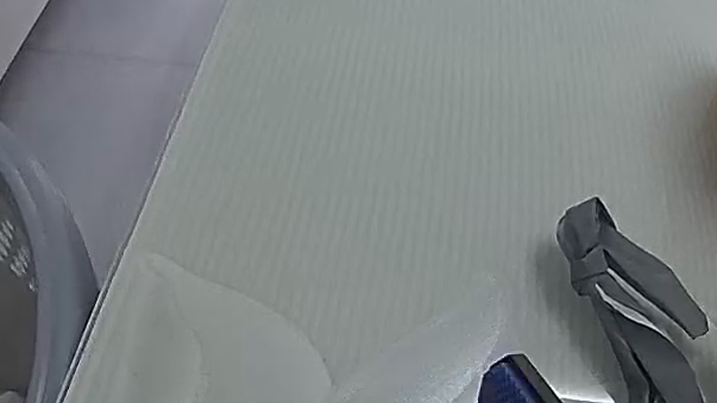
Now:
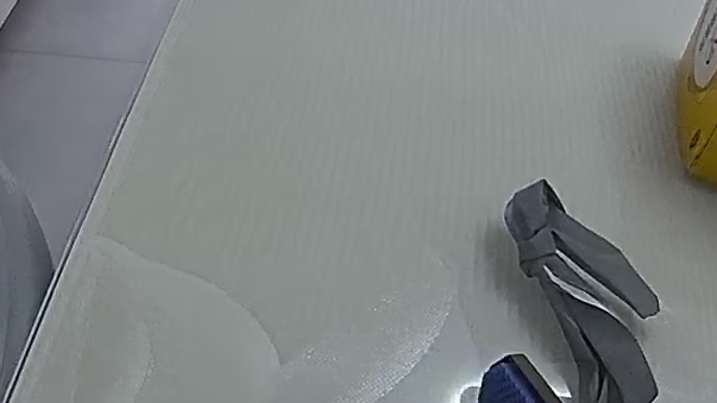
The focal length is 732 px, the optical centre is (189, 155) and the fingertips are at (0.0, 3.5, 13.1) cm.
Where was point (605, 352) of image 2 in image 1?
[656, 372]
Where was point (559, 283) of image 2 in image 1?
[610, 302]
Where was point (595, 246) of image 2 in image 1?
[646, 265]
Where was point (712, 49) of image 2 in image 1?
out of view
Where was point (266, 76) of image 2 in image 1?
[315, 92]
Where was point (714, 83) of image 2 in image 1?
out of view
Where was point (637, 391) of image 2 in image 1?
out of view
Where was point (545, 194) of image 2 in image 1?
[597, 212]
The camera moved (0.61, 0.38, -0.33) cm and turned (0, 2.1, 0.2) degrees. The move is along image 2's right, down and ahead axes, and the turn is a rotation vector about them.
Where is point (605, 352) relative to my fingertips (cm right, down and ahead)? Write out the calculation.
Match in image 1: (656, 372)
Lens distortion: too large to triangulate
Depth by eye ≈ 15.0 cm
Right of the camera ≈ 9.9 cm
Down from the camera ≈ 4.7 cm
Offset = (right, down, depth) − fingertips = (9.9, 4.7, 15.0) − (0.0, 3.5, 13.1) = (9.9, 1.2, 1.9) cm
If I closed now, would that point be between the fingertips? no
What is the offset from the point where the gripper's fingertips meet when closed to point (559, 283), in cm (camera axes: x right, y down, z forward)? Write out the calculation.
Match in image 1: (610, 302)
Lens distortion: too large to triangulate
Depth by eye ≈ 16.4 cm
Right of the camera ≈ 9.2 cm
Down from the camera ≈ 3.2 cm
Offset = (right, down, depth) − fingertips = (9.2, 3.2, 16.4) − (0.0, 3.5, 13.1) = (9.2, -0.3, 3.3) cm
If I closed now, would that point be between the fingertips? no
